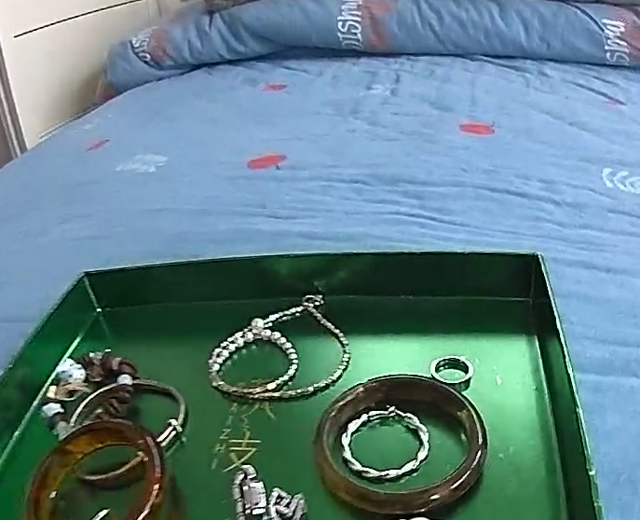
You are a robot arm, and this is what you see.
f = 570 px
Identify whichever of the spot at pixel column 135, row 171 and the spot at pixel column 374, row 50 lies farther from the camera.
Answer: spot at pixel column 374, row 50
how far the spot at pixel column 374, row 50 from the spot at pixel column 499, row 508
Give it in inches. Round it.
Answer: 44
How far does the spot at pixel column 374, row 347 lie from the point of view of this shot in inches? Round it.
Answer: 12
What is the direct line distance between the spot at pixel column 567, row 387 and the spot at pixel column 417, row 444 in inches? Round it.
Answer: 3
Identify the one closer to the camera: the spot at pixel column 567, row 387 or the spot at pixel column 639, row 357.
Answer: spot at pixel column 567, row 387
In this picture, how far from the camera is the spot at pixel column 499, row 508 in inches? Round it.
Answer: 8
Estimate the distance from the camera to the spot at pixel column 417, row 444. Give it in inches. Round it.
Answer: 9
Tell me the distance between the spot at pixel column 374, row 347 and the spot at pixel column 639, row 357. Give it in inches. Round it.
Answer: 6
